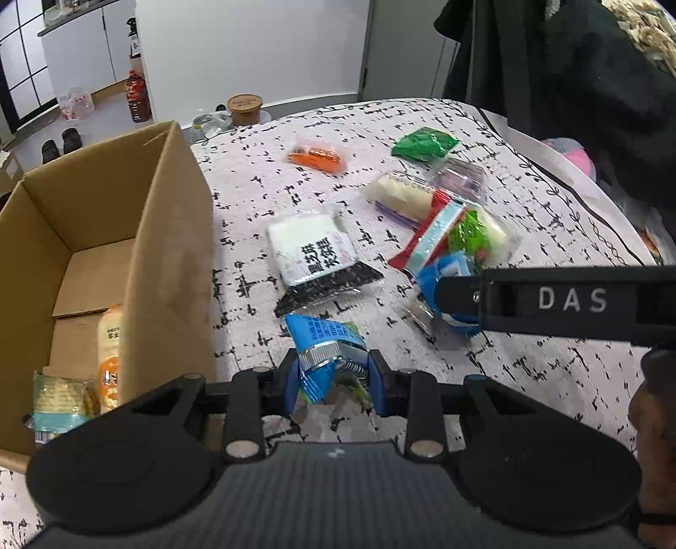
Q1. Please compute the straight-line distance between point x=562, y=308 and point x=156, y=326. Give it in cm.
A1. 14 cm

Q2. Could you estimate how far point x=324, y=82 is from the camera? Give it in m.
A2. 1.20 m

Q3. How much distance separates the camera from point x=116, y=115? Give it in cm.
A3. 129 cm

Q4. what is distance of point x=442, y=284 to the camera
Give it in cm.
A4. 13 cm

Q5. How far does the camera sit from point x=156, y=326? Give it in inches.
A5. 4 in

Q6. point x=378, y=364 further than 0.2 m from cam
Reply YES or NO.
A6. NO

